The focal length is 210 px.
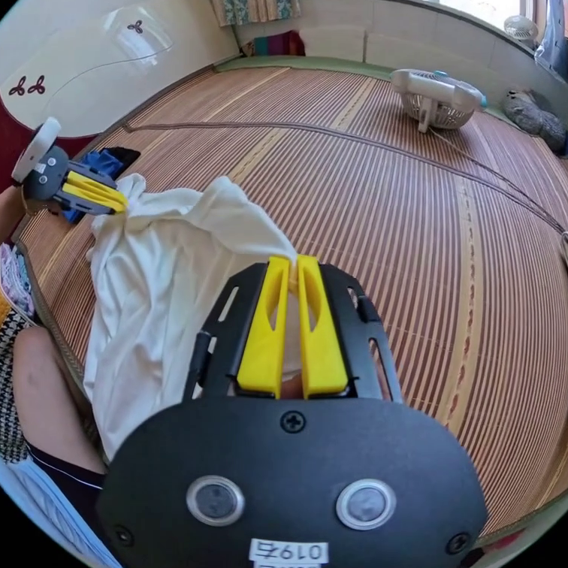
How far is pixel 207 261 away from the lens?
310 mm

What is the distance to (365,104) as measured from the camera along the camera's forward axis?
0.503m

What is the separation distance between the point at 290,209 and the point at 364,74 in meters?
1.061

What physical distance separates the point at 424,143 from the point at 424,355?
535 mm

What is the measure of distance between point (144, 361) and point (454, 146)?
0.872 meters

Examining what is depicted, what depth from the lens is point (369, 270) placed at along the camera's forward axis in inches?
10.99

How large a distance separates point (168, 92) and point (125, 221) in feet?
3.483

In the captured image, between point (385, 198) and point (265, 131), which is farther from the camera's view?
point (265, 131)

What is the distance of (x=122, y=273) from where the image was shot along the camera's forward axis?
0.322 meters

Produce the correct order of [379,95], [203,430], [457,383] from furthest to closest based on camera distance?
[379,95] > [457,383] > [203,430]

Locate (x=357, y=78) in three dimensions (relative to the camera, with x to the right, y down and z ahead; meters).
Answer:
(0.334, -0.943, 0.639)

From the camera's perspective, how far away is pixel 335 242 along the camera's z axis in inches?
11.92

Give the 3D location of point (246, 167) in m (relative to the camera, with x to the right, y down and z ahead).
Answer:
(-0.081, -0.244, 0.397)

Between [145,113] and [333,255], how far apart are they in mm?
1211

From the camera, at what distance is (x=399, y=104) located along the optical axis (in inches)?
20.29

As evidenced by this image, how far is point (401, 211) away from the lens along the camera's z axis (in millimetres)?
312

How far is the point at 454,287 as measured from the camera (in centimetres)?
25.0

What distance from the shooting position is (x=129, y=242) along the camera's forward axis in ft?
1.116

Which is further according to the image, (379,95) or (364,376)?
(379,95)

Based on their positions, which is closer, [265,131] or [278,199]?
[278,199]

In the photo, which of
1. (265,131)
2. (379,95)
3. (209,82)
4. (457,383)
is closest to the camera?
(457,383)

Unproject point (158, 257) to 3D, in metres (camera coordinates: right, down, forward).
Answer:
(-0.218, -0.041, 0.329)

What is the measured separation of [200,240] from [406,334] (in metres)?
0.333
